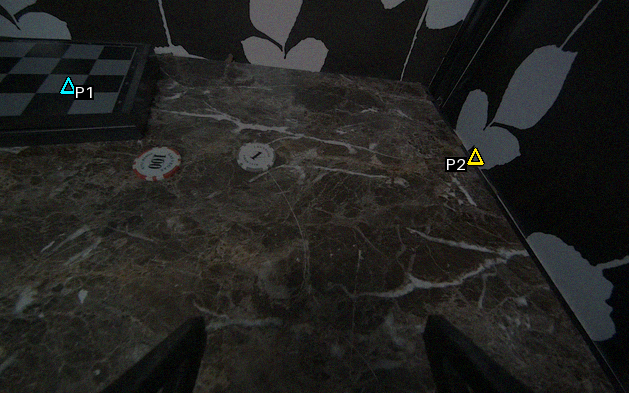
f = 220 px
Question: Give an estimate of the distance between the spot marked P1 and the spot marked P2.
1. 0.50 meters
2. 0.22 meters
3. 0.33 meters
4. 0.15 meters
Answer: 1

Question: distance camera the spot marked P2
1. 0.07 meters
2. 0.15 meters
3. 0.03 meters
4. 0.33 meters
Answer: 4

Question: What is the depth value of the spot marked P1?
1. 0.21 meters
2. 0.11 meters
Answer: 1

